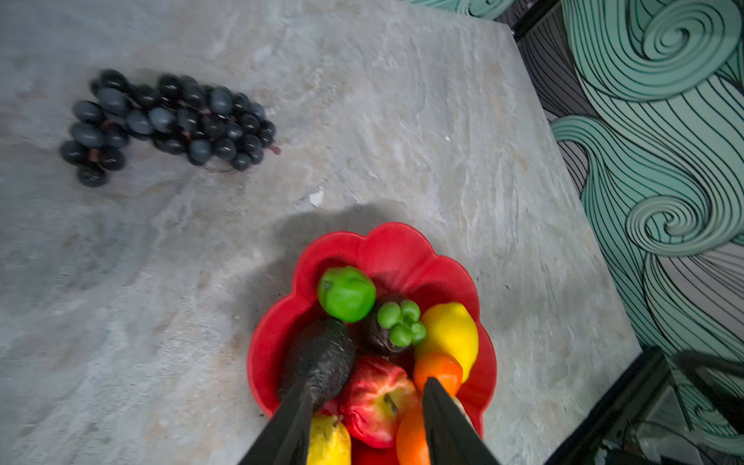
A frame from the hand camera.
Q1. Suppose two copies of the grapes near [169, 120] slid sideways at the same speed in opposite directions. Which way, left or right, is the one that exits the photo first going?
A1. left

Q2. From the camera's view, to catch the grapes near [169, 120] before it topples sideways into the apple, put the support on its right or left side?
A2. right

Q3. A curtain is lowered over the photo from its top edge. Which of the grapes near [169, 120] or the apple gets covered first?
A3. the grapes

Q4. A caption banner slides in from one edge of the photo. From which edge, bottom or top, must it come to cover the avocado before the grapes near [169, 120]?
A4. bottom

